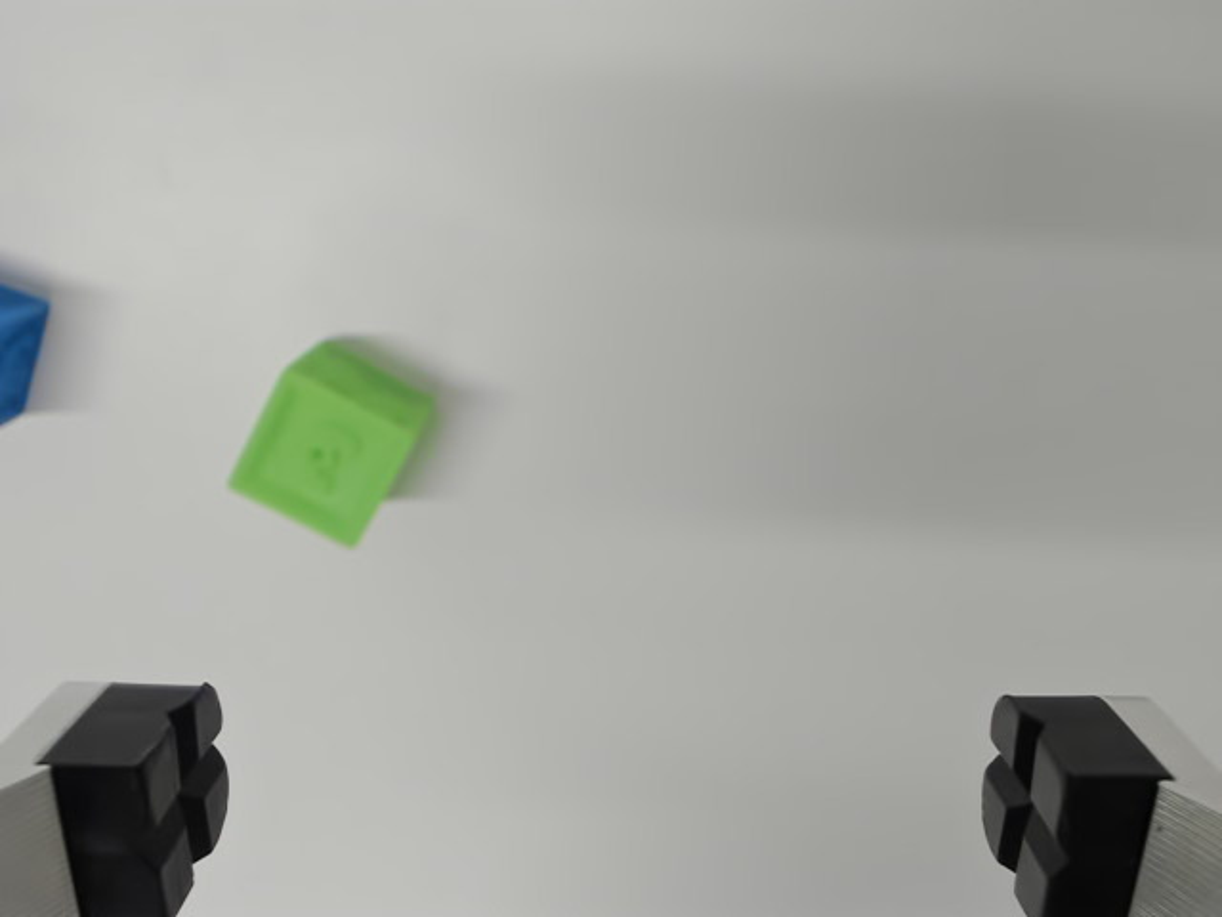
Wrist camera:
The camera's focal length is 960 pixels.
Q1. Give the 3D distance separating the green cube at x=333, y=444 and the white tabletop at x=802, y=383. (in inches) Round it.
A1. 8in

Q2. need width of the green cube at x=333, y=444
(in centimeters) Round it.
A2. 6cm

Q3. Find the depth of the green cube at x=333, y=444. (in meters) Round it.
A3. 0.37m

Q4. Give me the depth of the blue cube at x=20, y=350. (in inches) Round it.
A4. 15in

